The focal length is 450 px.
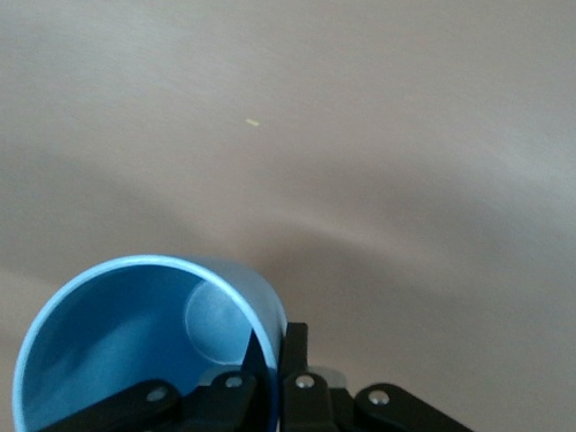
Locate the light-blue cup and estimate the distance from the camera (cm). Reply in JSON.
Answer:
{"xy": [109, 351], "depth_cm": 17.9}

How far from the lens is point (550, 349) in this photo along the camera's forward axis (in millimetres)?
295

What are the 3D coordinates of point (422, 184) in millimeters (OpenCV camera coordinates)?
(84, -20, 273)

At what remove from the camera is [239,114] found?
26.7 cm

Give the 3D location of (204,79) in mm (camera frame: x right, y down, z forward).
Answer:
(-50, -81, 263)

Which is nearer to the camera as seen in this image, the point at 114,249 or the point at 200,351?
the point at 200,351

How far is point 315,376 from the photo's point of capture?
123mm

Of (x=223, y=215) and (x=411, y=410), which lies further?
(x=223, y=215)

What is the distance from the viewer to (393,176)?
0.893 feet

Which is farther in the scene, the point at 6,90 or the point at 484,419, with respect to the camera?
the point at 484,419

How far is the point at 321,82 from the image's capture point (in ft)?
0.858

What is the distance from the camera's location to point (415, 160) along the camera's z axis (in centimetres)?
27.0

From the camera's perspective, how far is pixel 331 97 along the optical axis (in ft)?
0.864

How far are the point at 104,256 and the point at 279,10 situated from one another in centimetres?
18.6

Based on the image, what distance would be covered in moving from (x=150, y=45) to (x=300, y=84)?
9.1 centimetres

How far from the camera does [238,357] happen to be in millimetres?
241

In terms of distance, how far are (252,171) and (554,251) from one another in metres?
0.201

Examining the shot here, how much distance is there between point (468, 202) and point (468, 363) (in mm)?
111
